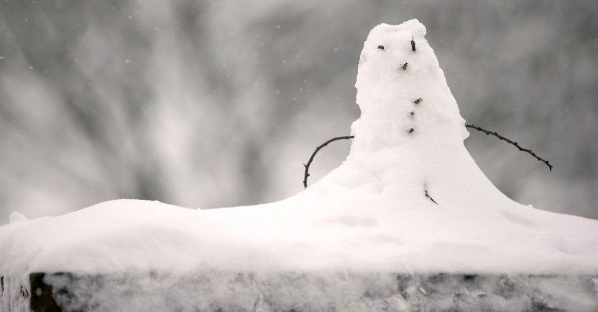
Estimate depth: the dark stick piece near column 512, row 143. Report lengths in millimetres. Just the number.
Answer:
525
